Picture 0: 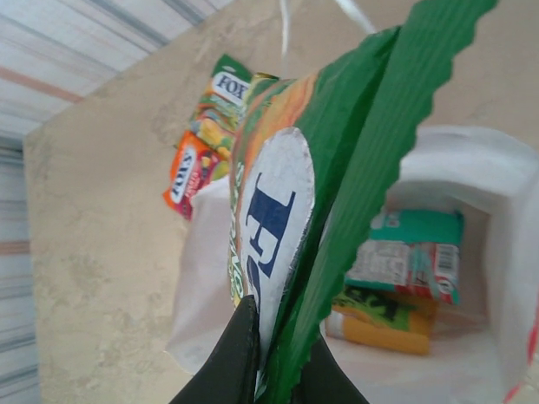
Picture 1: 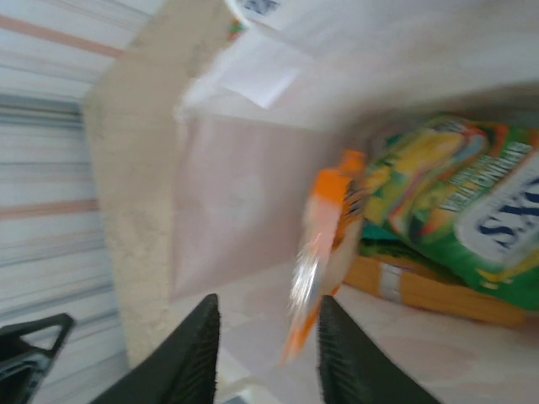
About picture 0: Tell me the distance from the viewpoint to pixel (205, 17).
roughly 58.8 cm
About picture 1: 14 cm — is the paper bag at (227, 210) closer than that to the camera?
no
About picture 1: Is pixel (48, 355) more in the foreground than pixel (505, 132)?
no
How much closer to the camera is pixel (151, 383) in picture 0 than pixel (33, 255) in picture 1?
18.5 cm
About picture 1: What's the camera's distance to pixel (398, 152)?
roughly 25.4 cm
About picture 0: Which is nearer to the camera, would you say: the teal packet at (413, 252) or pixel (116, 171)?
the teal packet at (413, 252)
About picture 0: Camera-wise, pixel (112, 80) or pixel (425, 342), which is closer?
pixel (425, 342)
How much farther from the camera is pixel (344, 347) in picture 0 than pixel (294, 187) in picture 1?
4.0 cm
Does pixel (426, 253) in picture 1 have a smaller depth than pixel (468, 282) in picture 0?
yes
